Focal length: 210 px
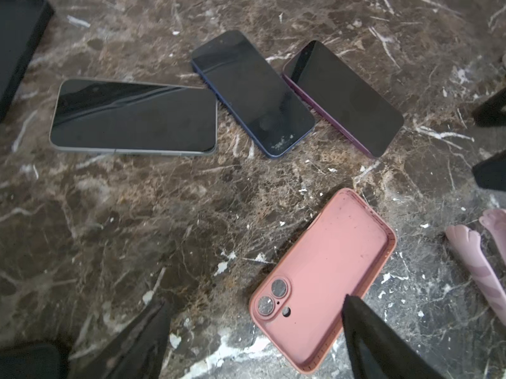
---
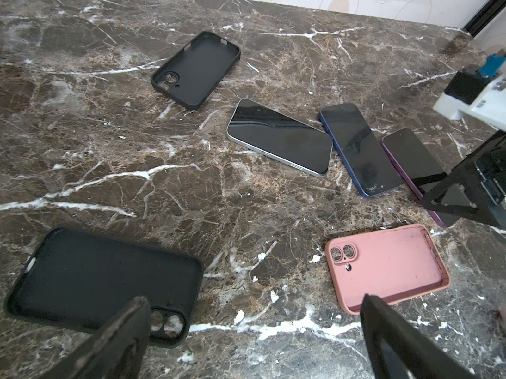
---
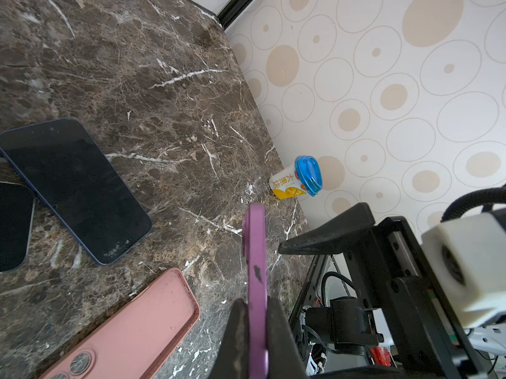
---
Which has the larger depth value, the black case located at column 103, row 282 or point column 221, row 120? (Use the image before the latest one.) point column 221, row 120
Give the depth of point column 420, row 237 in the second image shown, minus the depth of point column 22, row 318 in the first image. 11.2 cm
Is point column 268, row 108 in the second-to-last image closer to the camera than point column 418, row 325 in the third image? no
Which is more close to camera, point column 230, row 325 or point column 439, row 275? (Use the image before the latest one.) point column 230, row 325
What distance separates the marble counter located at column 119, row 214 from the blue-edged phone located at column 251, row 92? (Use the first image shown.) approx. 17.2 cm
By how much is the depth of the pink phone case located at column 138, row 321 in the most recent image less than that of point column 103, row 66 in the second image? 6.4 cm
